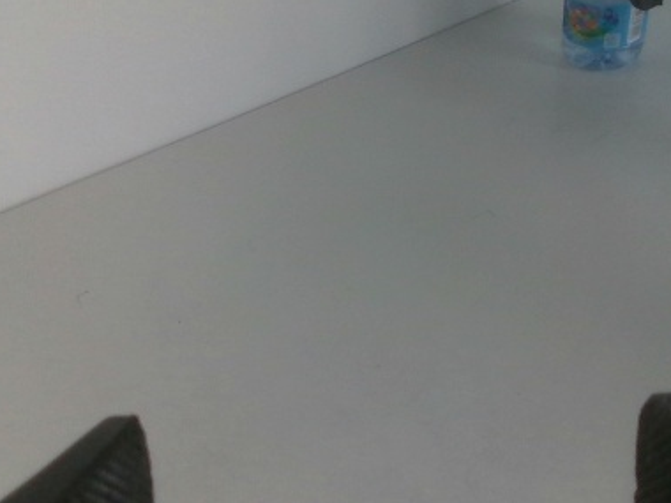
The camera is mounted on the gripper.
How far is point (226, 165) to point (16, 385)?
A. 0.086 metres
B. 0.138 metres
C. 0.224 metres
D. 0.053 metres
C
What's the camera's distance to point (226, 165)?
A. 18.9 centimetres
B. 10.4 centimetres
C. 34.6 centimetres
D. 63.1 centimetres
D
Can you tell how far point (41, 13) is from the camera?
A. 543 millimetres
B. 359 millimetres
A
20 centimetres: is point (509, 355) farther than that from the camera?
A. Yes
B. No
A
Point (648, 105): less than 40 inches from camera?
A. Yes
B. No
A
